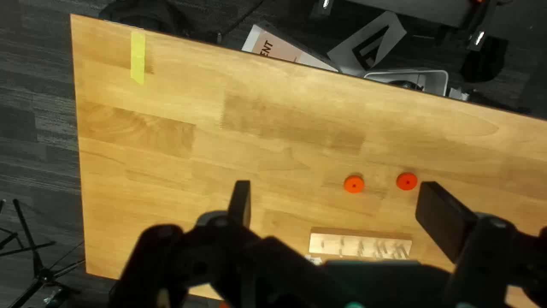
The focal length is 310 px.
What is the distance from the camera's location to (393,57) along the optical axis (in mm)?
1241

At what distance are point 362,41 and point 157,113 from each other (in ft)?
2.956

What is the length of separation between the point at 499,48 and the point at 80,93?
1.324 m

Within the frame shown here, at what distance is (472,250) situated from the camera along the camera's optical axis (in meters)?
0.092

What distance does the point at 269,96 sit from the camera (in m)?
0.571

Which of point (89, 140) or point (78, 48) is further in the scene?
point (89, 140)

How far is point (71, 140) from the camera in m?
1.516

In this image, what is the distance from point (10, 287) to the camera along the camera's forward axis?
6.491 ft

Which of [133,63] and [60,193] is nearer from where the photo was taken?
[133,63]

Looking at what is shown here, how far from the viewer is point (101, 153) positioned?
64.3 cm

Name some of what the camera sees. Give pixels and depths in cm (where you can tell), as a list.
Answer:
- orange ring (354, 184)
- similar redder ring (406, 182)
- wooden platform (337, 244): 68.8 cm
- yellow tape strip (137, 57): 55.8 cm

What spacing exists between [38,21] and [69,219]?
1006 millimetres

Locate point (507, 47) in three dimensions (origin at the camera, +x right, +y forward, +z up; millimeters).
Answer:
(898, 1213, 417)

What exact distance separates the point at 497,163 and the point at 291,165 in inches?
15.36

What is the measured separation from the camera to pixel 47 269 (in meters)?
1.745

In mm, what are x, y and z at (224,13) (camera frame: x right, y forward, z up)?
(-196, 1224, 553)

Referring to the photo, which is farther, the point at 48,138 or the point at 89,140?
the point at 48,138

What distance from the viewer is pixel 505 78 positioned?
4.141ft
